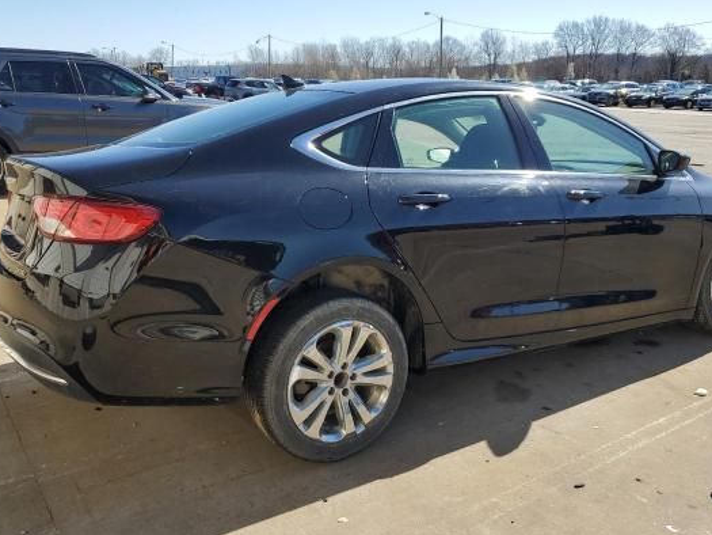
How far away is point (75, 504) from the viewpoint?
2.71 metres

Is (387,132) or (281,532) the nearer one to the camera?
(281,532)

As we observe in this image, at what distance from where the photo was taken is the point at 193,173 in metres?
2.70

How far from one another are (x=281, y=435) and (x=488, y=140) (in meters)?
1.76

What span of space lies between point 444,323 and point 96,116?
7.47m

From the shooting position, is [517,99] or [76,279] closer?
[76,279]

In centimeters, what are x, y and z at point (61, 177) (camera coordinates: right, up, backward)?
(-113, 35, -270)

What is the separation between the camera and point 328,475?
2.94 m

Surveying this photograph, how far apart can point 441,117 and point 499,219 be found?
1.97 feet

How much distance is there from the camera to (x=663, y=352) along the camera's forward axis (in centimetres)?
423

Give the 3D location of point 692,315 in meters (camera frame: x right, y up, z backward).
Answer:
(2.09, -0.30, -4.27)

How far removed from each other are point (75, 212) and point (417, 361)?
1637mm

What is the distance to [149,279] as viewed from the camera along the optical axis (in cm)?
257

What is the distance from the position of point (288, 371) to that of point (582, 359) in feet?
6.96

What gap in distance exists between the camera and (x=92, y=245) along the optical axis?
2.57m

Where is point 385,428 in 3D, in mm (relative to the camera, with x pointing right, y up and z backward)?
(140, -749, -3250)

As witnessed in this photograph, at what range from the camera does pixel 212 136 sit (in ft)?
9.74

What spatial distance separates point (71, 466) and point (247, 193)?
1.38 m

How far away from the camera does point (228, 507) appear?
272 cm

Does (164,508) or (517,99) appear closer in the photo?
(164,508)

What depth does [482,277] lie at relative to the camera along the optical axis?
3.28 metres
